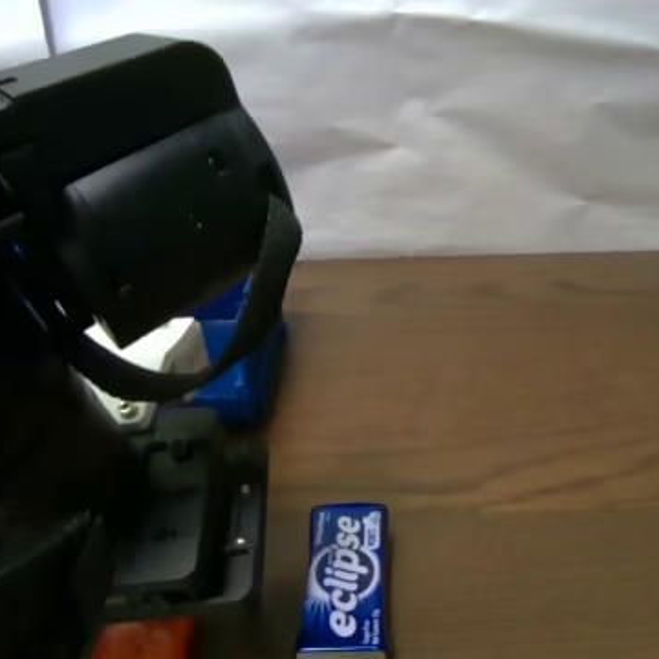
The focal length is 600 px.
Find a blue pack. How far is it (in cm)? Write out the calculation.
Location: (345, 621)
Endpoints: (308, 581), (387, 581)
Apparent size = 387 - 308 = 79 px
Real size ≈ 3.4 cm
Depth = focal length · real size / apparent size = 600 · 3.4 / 79 = 25.8 cm
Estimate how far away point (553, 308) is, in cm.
51.2
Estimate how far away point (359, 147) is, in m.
0.548
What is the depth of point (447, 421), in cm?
38.6
